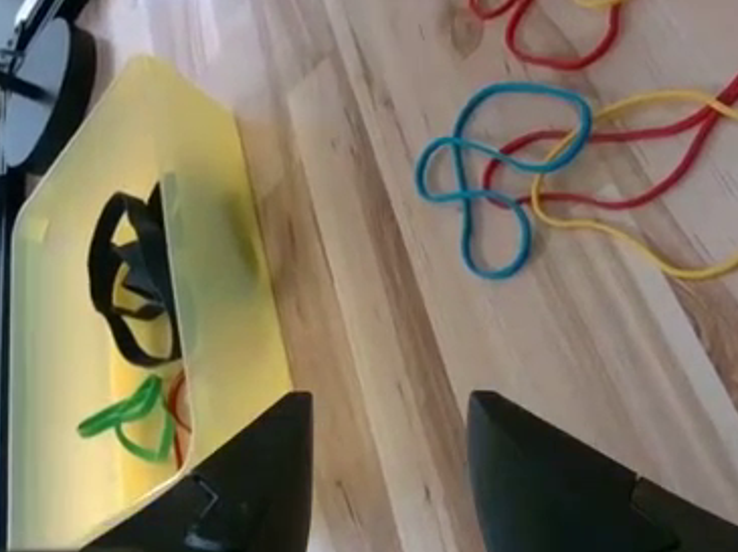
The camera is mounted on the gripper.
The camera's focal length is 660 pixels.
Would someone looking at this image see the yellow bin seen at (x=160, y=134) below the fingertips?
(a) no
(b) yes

(a)

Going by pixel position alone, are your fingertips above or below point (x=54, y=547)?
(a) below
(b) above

(b)

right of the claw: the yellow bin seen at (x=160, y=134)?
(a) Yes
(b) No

(b)

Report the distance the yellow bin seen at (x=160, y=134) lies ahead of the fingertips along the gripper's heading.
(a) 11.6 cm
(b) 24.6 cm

(b)

